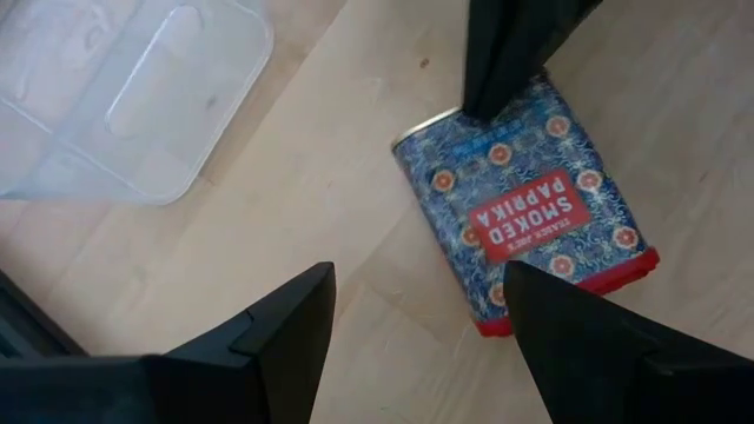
The flat paprika tin located at column 526, row 203 sits 13 cm from the camera.
From the wrist cam's viewpoint, getting the tool on the flat paprika tin located at column 526, row 203 means going up.
The left-right offset of the flat paprika tin located at column 526, row 203 with respect to the end effector is 4 cm right.
